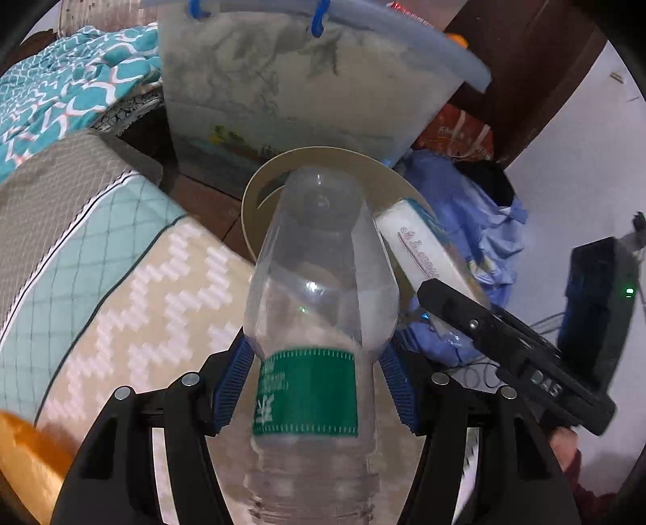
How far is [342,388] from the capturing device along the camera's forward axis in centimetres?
7.8

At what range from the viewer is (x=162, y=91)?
0.972 feet

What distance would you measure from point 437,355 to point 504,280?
0.28m

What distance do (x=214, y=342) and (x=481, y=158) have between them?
106.0 centimetres

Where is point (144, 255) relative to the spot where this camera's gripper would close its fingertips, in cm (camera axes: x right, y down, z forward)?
(-11.5, -4.4, 0.7)

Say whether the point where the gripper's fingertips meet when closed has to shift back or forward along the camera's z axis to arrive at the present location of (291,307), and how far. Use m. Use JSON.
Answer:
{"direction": "back", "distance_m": 0.037}

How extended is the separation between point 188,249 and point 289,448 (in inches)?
5.15

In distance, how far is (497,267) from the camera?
0.50 m

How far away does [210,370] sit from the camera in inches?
3.15

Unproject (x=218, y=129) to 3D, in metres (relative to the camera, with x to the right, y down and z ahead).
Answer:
(-0.146, -0.211, 0.305)

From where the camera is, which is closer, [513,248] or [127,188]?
[127,188]

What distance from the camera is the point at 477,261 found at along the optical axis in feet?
1.68

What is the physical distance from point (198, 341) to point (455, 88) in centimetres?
32.1

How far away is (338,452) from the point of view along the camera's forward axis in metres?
0.07

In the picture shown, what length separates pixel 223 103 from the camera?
0.26 meters

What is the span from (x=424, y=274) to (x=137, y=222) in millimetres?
210

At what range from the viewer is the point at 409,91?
0.20 metres

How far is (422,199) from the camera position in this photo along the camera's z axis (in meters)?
0.27

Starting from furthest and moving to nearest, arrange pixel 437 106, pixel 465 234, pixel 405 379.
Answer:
pixel 465 234 > pixel 437 106 > pixel 405 379

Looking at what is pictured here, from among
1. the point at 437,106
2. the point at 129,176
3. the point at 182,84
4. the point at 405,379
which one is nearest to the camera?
the point at 405,379

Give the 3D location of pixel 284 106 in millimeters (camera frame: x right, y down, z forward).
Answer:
(-39, -197, 248)

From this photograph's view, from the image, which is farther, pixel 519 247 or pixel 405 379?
pixel 519 247

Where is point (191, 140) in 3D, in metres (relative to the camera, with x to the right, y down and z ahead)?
(-0.215, -0.224, 0.346)

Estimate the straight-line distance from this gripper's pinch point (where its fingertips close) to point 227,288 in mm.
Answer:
58

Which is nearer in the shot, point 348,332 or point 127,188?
point 348,332

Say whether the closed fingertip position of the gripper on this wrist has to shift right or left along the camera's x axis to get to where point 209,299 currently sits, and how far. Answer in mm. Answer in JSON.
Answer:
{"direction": "left", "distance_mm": 63}
